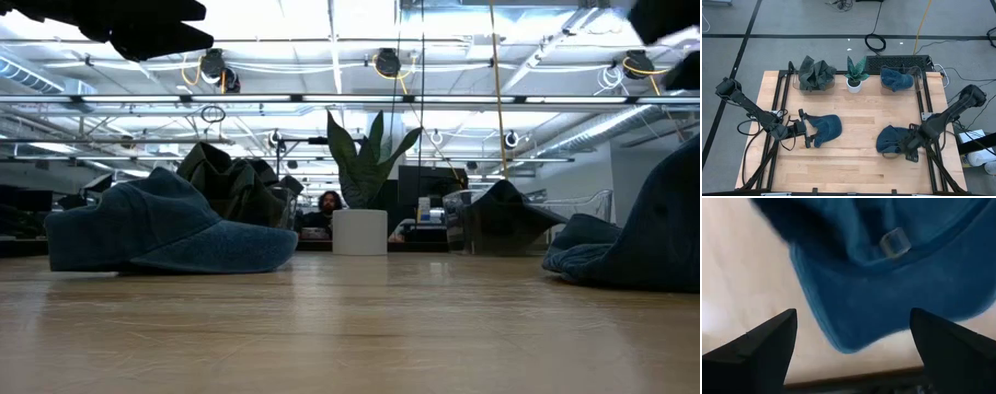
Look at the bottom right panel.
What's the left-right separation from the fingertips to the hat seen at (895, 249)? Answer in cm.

Roughly 4.5 cm right for the hat seen at (895, 249).

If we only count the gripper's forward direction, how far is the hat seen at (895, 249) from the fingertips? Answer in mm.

84 mm.

